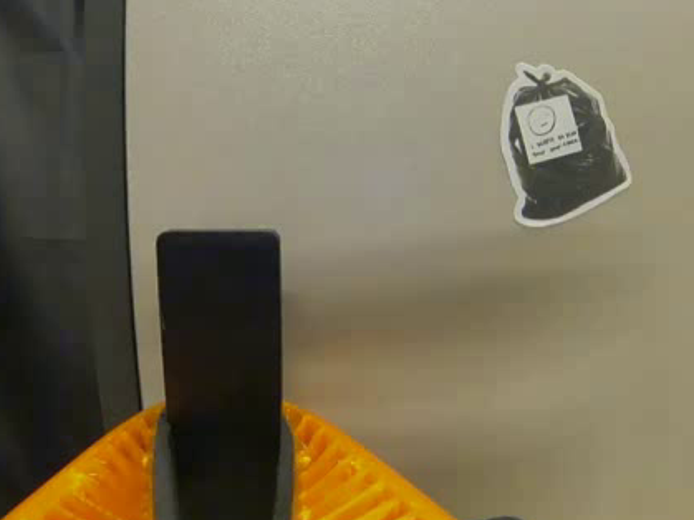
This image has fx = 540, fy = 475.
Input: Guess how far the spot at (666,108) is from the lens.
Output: The camera is 139 millimetres from the spot at (666,108).
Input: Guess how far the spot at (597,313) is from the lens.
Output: The camera is 150 millimetres from the spot at (597,313).
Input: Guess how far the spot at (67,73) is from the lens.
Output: The camera is 393 millimetres from the spot at (67,73).
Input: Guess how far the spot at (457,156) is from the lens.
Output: The camera is 143 millimetres from the spot at (457,156).
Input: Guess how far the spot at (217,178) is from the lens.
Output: The camera is 143 millimetres from the spot at (217,178).
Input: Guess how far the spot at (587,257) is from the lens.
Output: The camera is 147 millimetres from the spot at (587,257).
